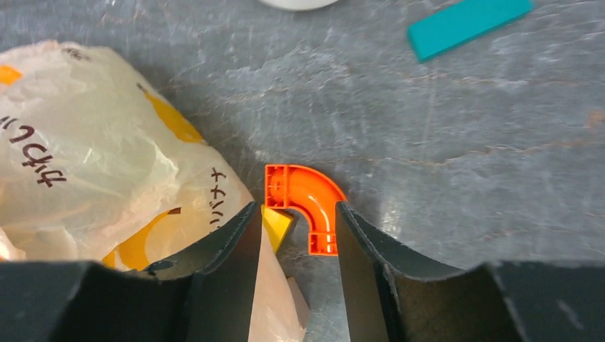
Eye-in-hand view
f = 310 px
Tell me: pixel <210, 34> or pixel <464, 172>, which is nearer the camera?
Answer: pixel <464, 172>
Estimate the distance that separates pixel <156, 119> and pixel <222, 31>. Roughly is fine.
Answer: 10 centimetres
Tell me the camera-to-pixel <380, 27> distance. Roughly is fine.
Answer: 23 centimetres
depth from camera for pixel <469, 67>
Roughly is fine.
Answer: 21 centimetres
